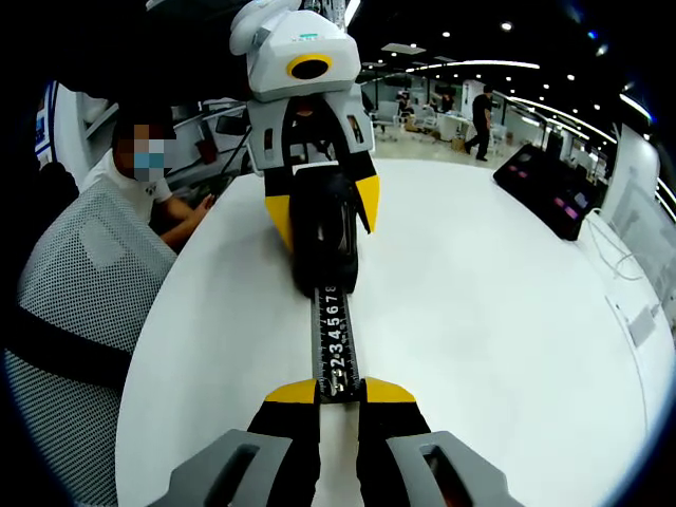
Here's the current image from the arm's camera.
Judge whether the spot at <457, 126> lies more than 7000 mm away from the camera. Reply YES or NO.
NO

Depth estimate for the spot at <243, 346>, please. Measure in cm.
14.2 cm

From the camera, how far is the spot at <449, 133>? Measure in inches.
127.8 in

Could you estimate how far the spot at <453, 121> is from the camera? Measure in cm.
307.4 cm

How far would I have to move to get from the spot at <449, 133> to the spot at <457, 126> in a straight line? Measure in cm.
23.7 cm

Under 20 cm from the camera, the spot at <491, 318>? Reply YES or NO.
YES

